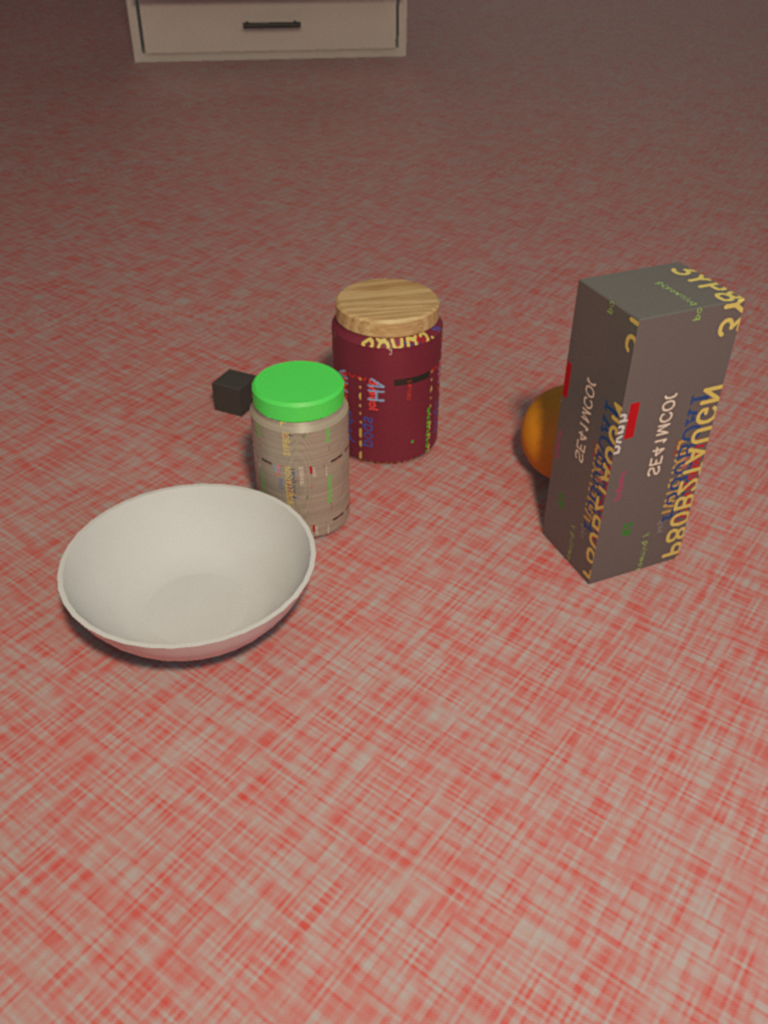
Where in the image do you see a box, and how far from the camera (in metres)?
[636,415], 0.550 metres

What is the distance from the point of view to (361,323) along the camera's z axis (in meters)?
0.670

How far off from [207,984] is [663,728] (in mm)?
283

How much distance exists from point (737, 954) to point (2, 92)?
1879 mm

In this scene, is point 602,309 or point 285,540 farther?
point 285,540

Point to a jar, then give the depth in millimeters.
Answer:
[389,367], 682 millimeters

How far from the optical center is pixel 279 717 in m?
0.532

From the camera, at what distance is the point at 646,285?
544 millimetres

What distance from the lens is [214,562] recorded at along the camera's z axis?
63.4 cm

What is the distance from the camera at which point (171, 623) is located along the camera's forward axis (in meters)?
0.588

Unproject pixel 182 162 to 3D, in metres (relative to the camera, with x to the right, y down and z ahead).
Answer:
(-0.308, -0.534, 1.391)

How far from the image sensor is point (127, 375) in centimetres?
85.7

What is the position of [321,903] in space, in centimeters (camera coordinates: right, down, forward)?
(-3.0, 19.0, 44.1)

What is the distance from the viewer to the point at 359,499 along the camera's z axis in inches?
27.71

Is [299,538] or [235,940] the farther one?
[299,538]

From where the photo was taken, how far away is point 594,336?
55.1 cm

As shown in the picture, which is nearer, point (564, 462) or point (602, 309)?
point (602, 309)

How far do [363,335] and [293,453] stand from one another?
0.121 metres

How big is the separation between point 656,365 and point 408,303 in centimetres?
22.2
